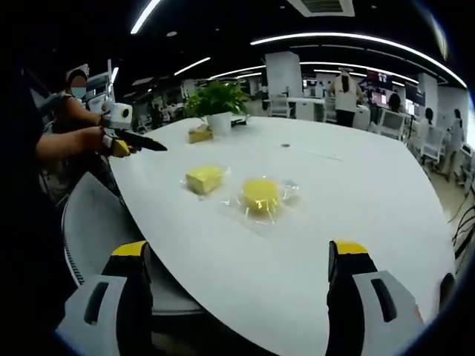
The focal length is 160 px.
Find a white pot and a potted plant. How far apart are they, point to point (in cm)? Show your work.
White pot: pixel (220, 122), depth ≈ 84.6 cm
Potted plant: pixel (218, 100), depth ≈ 77.3 cm
Gap in the image plane ≈ 10.2 cm
Depth gap = 84.6 − 77.3 = 7.3 cm
Total distance = √(gap in the image plane² + depth gap²) = √(10.2² + 7.3²) = 12.5 cm
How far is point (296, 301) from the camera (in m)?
0.15
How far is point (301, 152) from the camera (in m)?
0.56
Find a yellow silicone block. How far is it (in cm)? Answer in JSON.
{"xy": [203, 179], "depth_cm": 38.9}
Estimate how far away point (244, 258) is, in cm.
23.1
